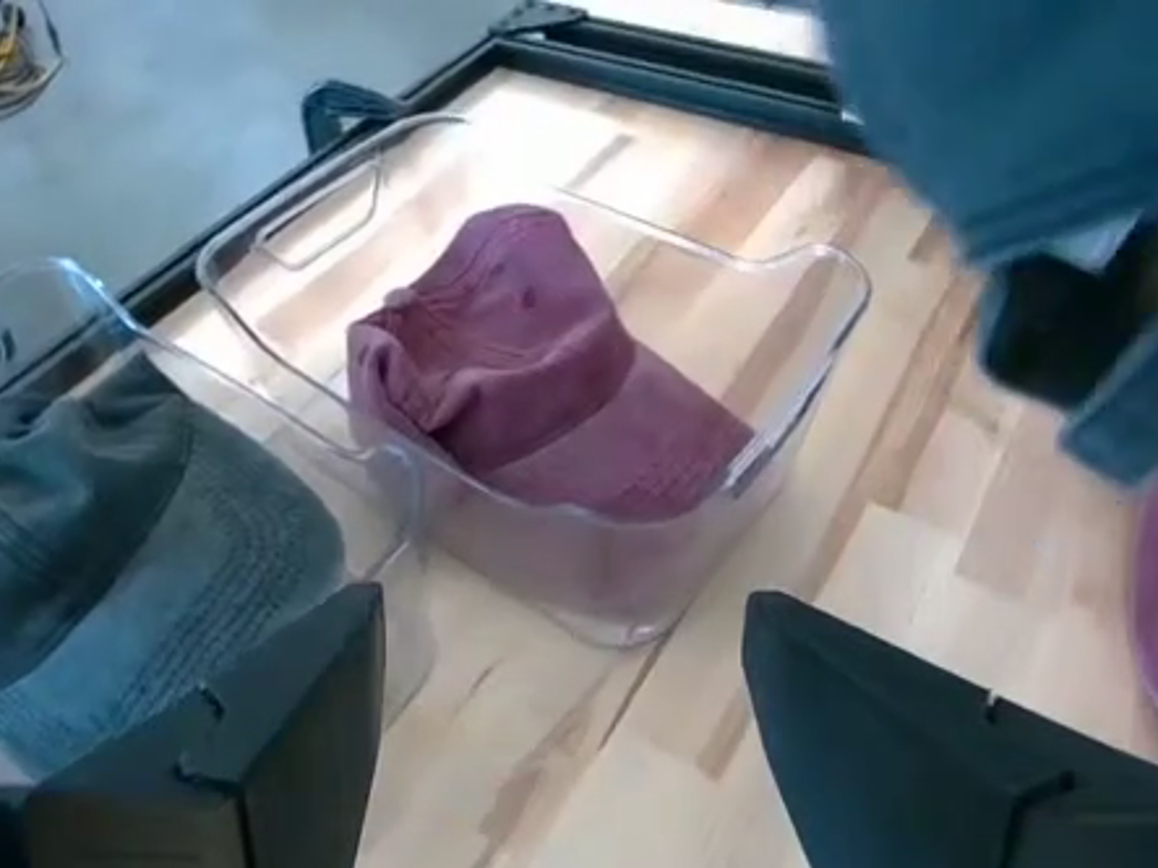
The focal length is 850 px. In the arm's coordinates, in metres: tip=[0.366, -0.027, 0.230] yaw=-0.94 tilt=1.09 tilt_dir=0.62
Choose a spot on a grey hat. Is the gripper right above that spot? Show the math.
Grey hat: pixel (22, 546)
Going straight down, the gripper lands: below the picture
Error right in the picture ≈ -0.175 m
Error up in the picture ≈ 0.119 m
Picture right, in the arm's axes = (cos(yaw), sin(yaw)) = (cos(-0.94), sin(-0.94)) = (0.590, -0.808)
Picture up, in the arm's axes = (-sin(yaw), cos(yaw)) = (0.808, 0.590)
Move = error right × picture right + error up × picture up = -0.175 × (0.590, -0.808) + 0.119 × (0.808, 0.590) = (-0.007, 0.212) m
Target = tip + move = (0.366, -0.027) + (-0.007, 0.212) = (0.359, 0.185) m
Length of the move = √((-0.007)² + 0.212²) = 0.212 m
Lined up (within 0.02 m)? 0.212 ≥ 0.02, so no
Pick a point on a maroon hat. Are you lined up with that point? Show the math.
Maroon hat: pixel (543, 392)
Going straight down, the gripper lands: below the picture
Error right in the picture ≈ 0.010 m
Error up in the picture ≈ 0.207 m
Picture right, in the arm's axes = (cos(yaw), sin(yaw)) = (cos(-0.94), sin(-0.94)) = (0.590, -0.808)
Picture up, in the arm's axes = (-sin(yaw), cos(yaw)) = (0.808, 0.590)
Move = error right × picture right + error up × picture up = 0.010 × (0.590, -0.808) + 0.207 × (0.808, 0.590) = (0.173, 0.114) m
Target = tip + move = (0.366, -0.027) + (0.173, 0.114) = (0.539, 0.087) m
Length of the move = √(0.173² + 0.114²) = 0.207 m
Lined up (within 0.02 m)? 0.207 ≥ 0.02, so no
